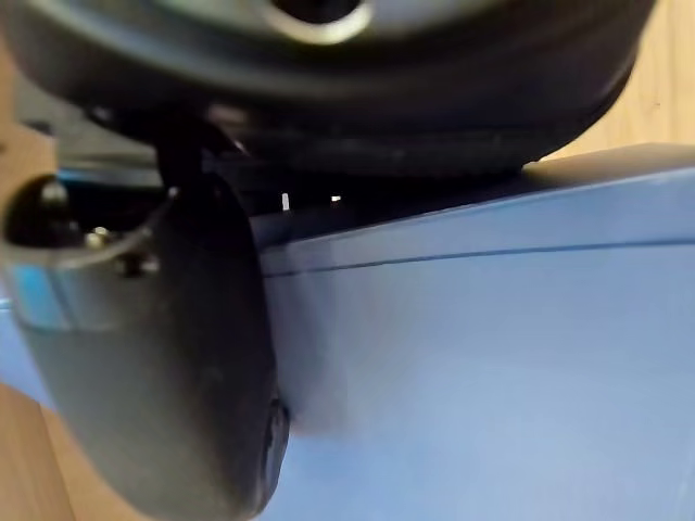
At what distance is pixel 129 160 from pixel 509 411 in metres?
0.08

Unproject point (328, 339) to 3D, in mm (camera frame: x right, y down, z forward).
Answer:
(-7, 21, 89)

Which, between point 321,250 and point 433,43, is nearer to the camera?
point 433,43

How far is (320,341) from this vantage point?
3.54 inches

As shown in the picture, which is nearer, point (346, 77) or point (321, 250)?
point (346, 77)

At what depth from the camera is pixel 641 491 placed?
6.7 cm

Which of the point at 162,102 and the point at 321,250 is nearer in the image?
the point at 162,102

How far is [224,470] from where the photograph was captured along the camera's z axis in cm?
7.1

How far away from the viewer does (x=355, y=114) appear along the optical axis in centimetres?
4.6

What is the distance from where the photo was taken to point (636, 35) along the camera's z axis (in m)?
0.04

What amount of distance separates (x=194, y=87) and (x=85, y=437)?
0.07 m

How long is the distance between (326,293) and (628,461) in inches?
2.78

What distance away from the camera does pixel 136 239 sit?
0.145ft

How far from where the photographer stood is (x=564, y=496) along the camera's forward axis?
7.5 cm

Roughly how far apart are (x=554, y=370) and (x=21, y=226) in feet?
0.29

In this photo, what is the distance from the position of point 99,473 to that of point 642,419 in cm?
10.8

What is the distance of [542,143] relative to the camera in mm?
55

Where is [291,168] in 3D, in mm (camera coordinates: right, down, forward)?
(-12, -18, 64)

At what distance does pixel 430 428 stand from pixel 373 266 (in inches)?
1.87

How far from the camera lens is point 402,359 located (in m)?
0.08

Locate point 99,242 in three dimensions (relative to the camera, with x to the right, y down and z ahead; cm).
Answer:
(-3.4, -0.3, 4.4)
